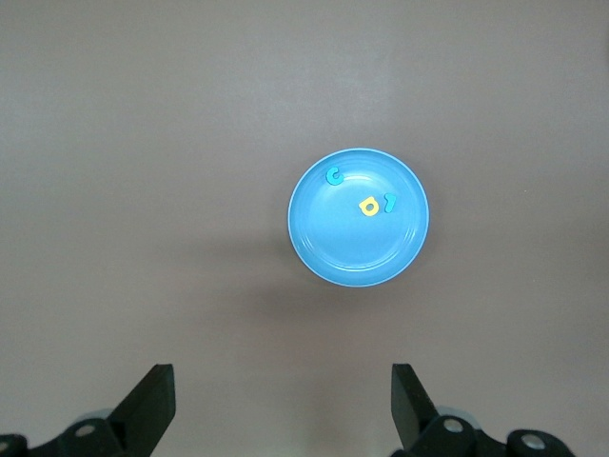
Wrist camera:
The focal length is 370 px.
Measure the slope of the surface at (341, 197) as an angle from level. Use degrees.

1

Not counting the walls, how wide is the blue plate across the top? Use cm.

19

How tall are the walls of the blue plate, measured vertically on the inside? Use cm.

2

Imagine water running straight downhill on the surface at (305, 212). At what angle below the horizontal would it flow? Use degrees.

23

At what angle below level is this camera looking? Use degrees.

79

